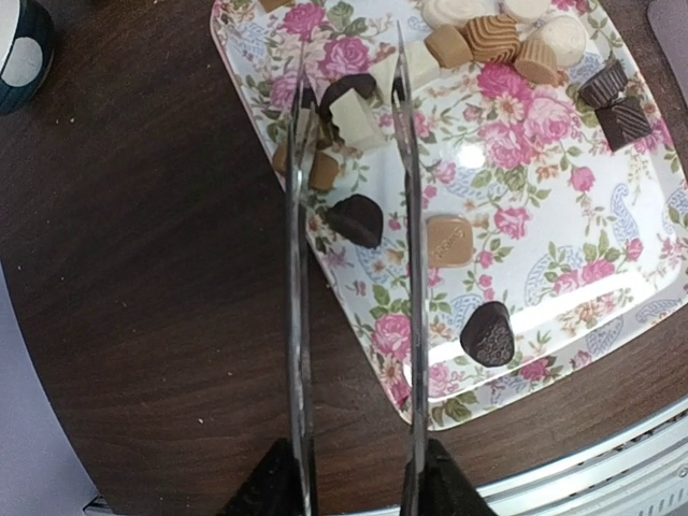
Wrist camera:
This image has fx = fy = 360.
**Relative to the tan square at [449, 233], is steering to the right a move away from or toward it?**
toward

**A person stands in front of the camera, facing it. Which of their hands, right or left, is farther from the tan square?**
right

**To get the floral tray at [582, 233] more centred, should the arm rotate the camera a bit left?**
no

